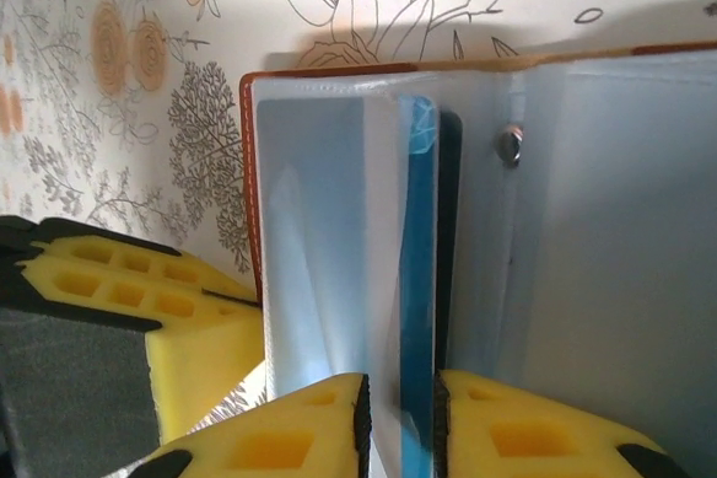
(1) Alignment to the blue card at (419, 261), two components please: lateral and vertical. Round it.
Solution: 0 inches to the right, 1 inch up
